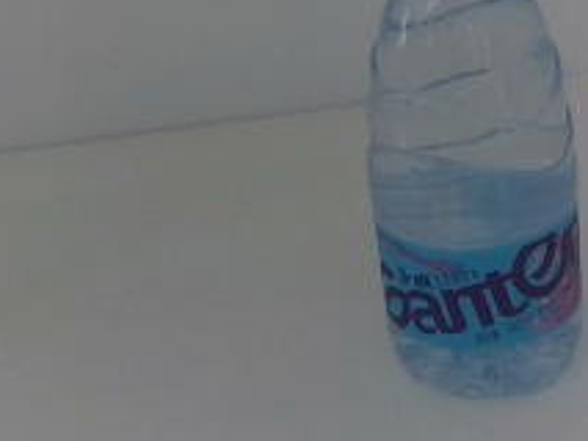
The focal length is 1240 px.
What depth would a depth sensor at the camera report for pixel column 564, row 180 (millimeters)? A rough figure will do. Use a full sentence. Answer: Pixel column 564, row 180 appears at a camera distance of 389mm.
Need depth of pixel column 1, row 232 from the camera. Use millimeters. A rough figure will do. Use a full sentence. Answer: In camera coordinates, pixel column 1, row 232 has a depth of 566mm.
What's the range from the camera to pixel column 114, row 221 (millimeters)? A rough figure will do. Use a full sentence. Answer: Seen from the camera, pixel column 114, row 221 lies at a depth of 560mm.
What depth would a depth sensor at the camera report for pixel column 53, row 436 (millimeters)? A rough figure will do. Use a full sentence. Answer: From the viewpoint of this photo, pixel column 53, row 436 is 423mm away.
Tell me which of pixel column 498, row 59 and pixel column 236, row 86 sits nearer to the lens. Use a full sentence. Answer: From the camera's viewpoint, the closer of pixel column 498, row 59 and pixel column 236, row 86 is pixel column 498, row 59.
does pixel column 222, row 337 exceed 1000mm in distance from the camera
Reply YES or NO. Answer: NO.
